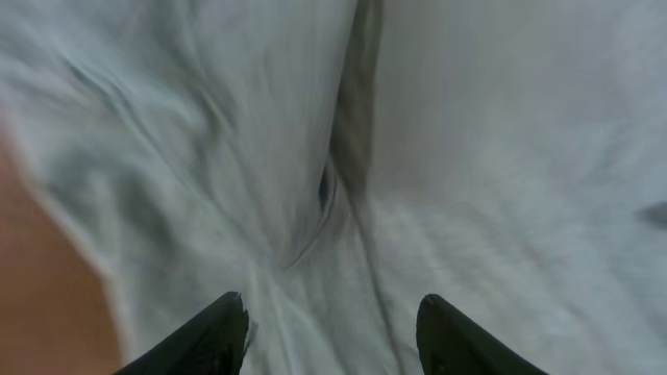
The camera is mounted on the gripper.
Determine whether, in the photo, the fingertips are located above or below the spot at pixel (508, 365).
above
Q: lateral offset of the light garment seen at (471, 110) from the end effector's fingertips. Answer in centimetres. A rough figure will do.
7 centimetres right
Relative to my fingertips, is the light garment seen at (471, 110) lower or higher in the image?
higher
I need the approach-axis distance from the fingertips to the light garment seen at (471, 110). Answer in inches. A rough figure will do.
4 inches
